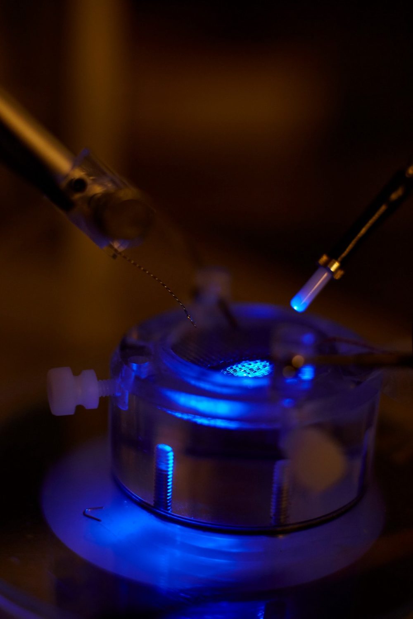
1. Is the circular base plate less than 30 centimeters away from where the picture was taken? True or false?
true
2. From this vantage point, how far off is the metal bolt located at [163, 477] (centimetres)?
14.7
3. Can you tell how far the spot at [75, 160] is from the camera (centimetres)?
15.5
